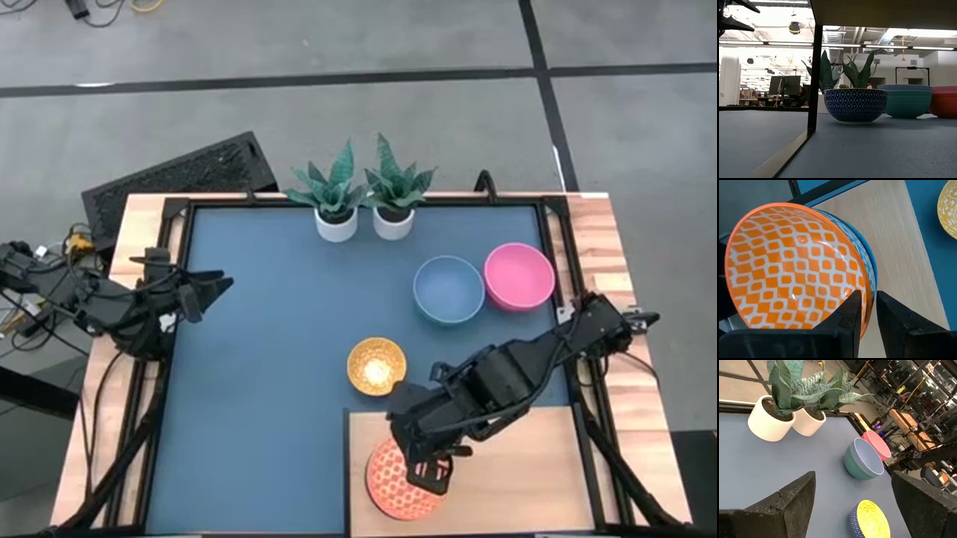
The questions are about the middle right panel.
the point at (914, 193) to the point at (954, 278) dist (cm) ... 19.1
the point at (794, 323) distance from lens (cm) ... 15.0
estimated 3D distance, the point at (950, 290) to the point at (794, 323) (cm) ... 30.3
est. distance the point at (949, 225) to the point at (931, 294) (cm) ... 17.9
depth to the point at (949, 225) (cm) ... 28.1
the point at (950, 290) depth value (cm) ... 29.7
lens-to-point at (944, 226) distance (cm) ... 27.5
